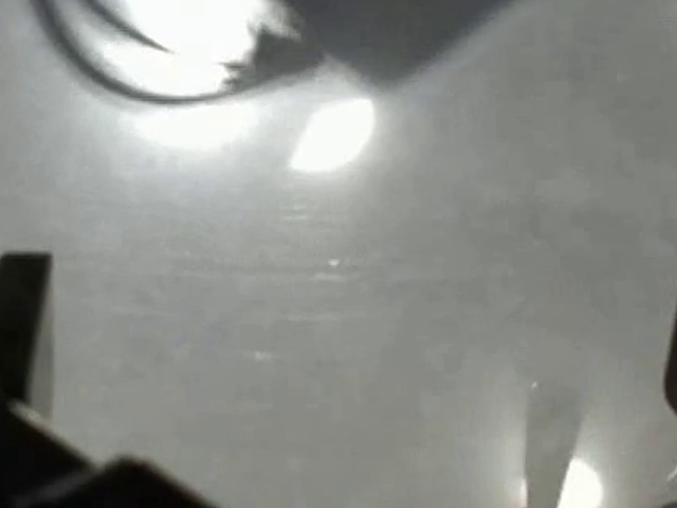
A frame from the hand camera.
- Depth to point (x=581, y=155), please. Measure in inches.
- 13.1 inches.
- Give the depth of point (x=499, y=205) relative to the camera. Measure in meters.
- 0.337 meters.
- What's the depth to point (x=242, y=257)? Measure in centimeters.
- 34.1 centimeters.
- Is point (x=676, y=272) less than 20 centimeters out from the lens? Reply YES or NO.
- NO.
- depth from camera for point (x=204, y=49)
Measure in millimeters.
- 317 millimeters.
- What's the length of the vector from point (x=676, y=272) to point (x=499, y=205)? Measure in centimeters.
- 5.3 centimeters.
